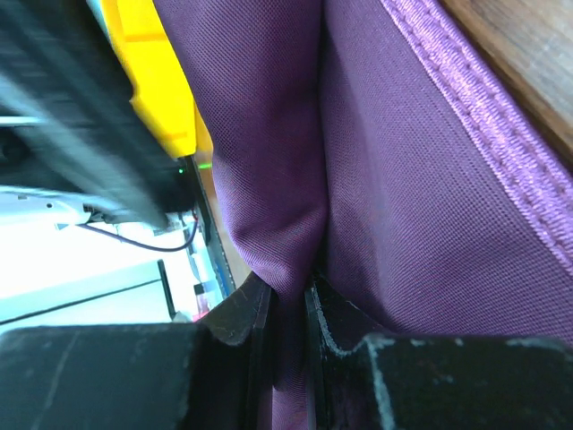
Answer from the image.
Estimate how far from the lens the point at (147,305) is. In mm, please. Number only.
2351
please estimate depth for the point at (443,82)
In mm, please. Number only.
63
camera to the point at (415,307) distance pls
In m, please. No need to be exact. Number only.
0.09
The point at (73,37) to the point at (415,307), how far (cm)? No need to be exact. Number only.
10
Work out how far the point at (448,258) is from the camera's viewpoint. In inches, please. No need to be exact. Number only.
3
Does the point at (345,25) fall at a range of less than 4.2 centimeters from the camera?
No
